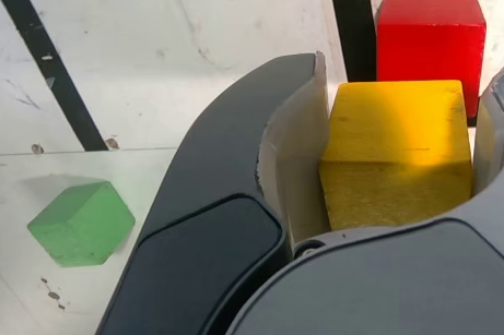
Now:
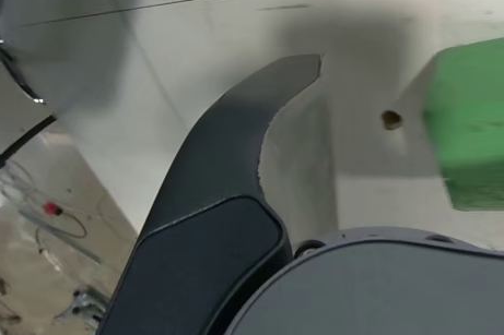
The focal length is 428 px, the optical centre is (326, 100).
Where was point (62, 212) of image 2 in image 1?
out of view
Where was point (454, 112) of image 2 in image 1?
[37, 226]
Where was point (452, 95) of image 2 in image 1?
[43, 217]
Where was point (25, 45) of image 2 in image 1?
out of view
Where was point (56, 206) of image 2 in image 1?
out of view
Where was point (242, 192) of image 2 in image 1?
on the gripper
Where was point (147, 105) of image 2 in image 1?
out of view
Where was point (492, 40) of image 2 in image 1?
[85, 185]
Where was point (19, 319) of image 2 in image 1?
out of view
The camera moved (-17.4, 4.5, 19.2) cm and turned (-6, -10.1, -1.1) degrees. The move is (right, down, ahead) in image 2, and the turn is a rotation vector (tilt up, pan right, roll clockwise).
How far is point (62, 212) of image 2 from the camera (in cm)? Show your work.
Same point in image 1: out of view, so can't triangulate
Depth by eye ≈ 233.0 cm
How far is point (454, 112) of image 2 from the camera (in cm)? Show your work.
Same point in image 1: (37, 226)
Lens distortion: small
Without the rotation = (37, 226) rotated by (6, 10.1, 1.1) degrees = (139, 165)
Disparity in x = 139 − 454 = -315 px
Pixels from centre = 139 − 326 = -187 px
Depth = (focal length × move right − pixels from centre × move ahead) / disparity = (428 × (-17.4) − (-187) × 19.2) / (-315) = (-7447.2 − (-3590.4)) / (-315) = -3856.8 / (-315) = 12.2 cm
